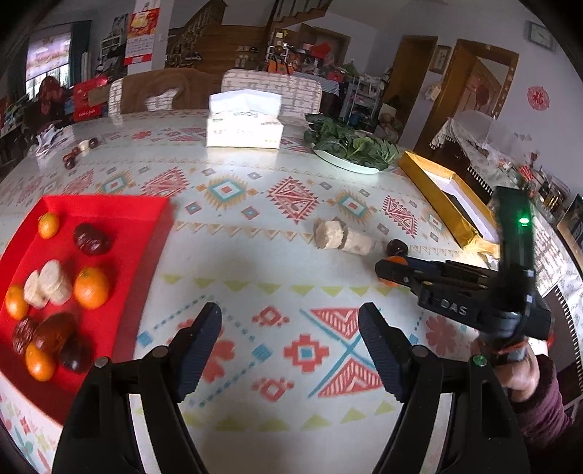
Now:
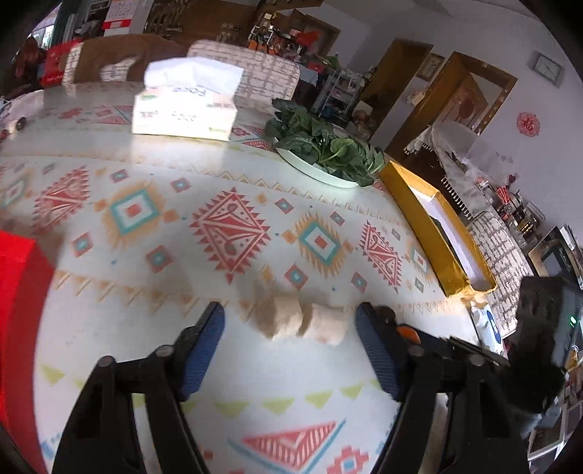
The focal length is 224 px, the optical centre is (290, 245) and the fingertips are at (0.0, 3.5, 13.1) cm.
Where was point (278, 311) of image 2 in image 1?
[328, 228]
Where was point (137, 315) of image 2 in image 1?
[240, 240]
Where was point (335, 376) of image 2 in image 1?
[370, 279]
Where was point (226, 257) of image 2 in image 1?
[292, 212]
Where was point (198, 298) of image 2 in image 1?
[279, 231]
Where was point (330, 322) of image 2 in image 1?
[360, 237]
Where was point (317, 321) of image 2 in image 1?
[352, 236]
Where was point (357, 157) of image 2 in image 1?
[373, 149]
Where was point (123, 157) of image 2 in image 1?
[206, 161]
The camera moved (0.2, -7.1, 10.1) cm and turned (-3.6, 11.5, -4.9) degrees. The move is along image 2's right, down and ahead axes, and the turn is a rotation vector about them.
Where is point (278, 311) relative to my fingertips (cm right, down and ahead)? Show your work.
Match in image 1: (328, 228)
Lens distortion: small
With the camera's turn undone = (328, 228) rotated by (3.6, -11.5, 4.9) degrees = (285, 215)
Parallax in y = 215 - 311 = -96 px
Pixels from centre = 215 - 245 = -30 px
Depth = (focal length * move down - pixels from centre * move ahead) / parallax = (224 * (-7.1) - (-30) * 10.1) / (-96) = (-1590.4 - (-303)) / (-96) = -1287.4 / (-96) = 13.4 cm
Right of the camera: about -0.7 cm
Down from the camera: about 4.1 cm
From the fingertips = (right, down, depth) - fingertips = (-0.7, 4.1, 13.4) - (0.0, 3.5, 13.1) = (-0.7, 0.6, 0.3) cm
Would the fingertips close on that exact spot? yes
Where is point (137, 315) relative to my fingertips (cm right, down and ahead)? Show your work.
Match in image 1: (240, 240)
Lens distortion: too large to triangulate
Depth by eye: about 11.4 cm
Right of the camera: about -9.8 cm
Down from the camera: about 4.5 cm
From the fingertips = (right, down, depth) - fingertips = (-9.8, 4.5, 11.4) - (0.0, 3.5, 13.1) = (-9.8, 1.0, -1.7) cm
Would the fingertips close on that exact spot? no
